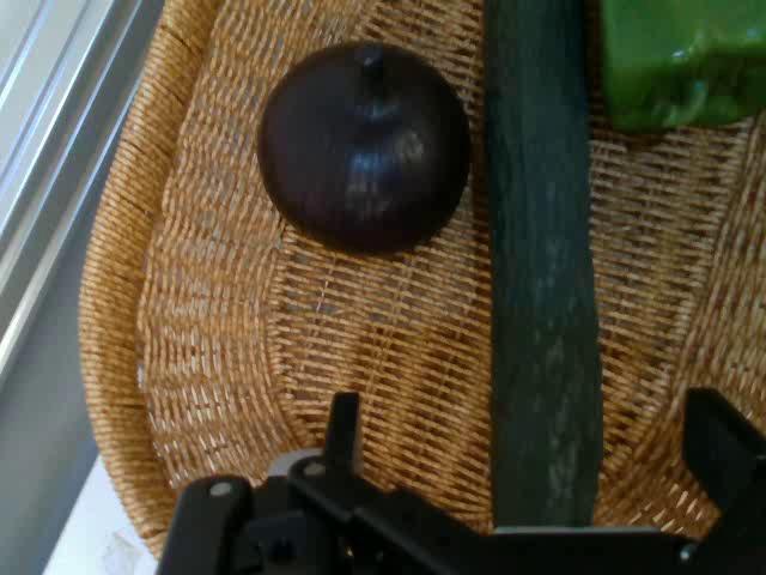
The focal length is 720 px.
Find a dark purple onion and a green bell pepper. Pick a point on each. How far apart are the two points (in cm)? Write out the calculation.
Dark purple onion: pixel (363, 146), depth ≈ 24.9 cm
Green bell pepper: pixel (682, 60), depth ≈ 23.2 cm
Gap across the image ≈ 10.4 cm
Depth gap = 24.9 − 23.2 = 1.7 cm
Distance = √(gap across the image² + depth gap²) = √(10.4² + 1.7²) = 10.5 cm
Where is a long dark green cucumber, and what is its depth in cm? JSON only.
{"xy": [542, 300], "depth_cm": 24.1}
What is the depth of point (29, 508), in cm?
57.3
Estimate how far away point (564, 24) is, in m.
0.26
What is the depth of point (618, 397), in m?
0.28
